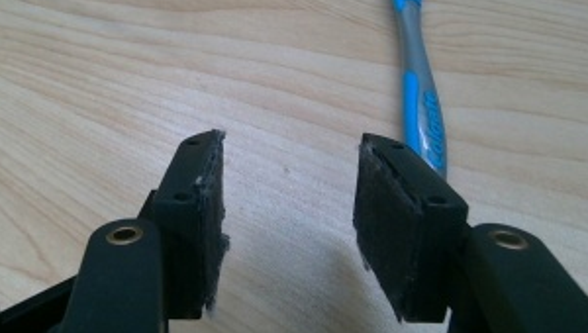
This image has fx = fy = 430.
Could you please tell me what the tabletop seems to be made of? The tabletop seems to be made of wood or a wood-look laminate.
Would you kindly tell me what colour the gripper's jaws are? The gripper's jaws are black.
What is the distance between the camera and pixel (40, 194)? 12.9 cm
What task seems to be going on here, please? Possibly reaching for a toothbrush
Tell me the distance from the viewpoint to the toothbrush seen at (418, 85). 14.2 cm
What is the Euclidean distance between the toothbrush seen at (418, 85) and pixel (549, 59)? 5.8 cm
